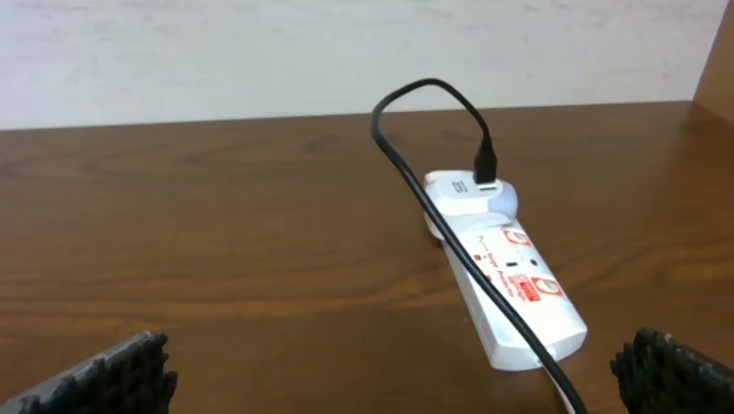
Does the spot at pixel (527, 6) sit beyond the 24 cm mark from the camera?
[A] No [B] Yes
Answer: B
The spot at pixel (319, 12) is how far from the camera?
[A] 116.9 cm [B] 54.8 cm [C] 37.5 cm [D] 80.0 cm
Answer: B
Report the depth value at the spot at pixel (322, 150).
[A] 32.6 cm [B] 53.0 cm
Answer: B
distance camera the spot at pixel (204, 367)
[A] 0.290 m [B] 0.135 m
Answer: A
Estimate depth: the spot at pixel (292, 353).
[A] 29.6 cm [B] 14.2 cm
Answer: A
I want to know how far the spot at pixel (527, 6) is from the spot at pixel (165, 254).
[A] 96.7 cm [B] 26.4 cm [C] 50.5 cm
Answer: C
